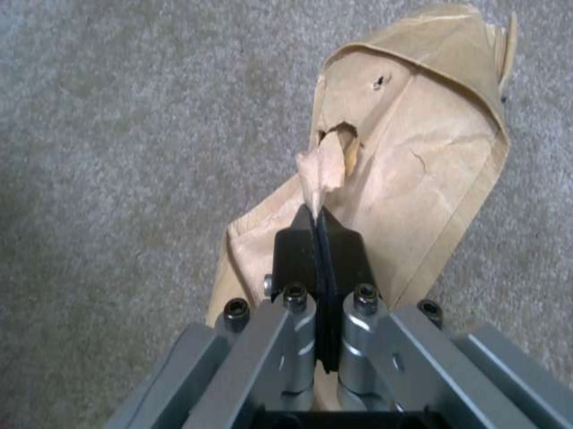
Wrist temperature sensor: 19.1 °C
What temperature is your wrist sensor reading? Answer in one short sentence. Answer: My wrist temperature sensor reads 19.1 °C.
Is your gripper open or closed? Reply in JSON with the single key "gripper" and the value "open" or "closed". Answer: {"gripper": "closed"}
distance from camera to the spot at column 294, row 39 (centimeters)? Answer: 23.4 centimeters.
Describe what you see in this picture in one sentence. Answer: My black and grey gripper is over a torn, crumpled brown paper item, which looks like a bag, lying on a grey-beige carpet.
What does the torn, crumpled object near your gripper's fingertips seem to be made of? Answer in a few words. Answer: Brown paper
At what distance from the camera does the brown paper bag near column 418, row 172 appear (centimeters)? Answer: 14.4 centimeters.
